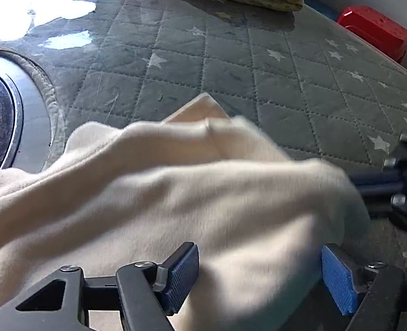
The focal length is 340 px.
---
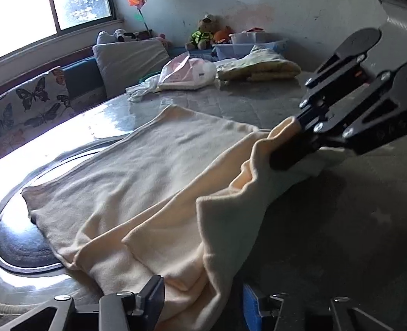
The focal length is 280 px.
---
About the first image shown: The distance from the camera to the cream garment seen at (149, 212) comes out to 177 mm.
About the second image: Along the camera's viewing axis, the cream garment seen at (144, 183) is 313 mm out.
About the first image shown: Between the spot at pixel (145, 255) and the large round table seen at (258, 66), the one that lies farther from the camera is the large round table seen at (258, 66).
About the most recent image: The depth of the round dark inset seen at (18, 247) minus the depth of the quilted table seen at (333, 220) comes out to 36 mm.
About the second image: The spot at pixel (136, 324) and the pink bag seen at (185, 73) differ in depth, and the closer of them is the spot at pixel (136, 324).
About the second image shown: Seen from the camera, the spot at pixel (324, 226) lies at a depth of 213 mm.
